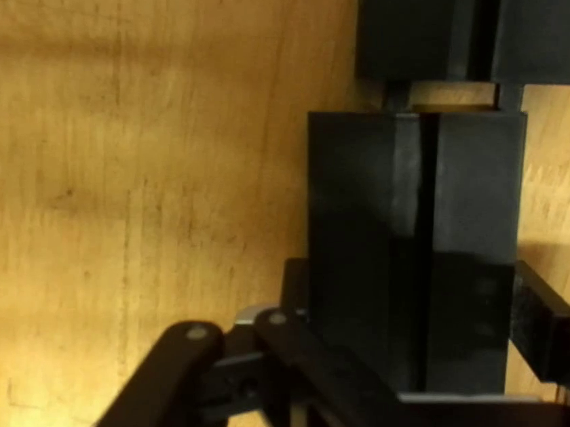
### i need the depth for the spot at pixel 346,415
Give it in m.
roughly 0.082 m

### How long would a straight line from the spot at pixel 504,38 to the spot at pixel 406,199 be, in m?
roughly 0.051 m

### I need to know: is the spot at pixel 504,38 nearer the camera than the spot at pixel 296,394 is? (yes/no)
no

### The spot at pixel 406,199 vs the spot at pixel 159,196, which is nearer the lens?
the spot at pixel 406,199

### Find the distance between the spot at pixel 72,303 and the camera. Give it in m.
roughly 0.180 m

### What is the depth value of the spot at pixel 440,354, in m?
roughly 0.147 m

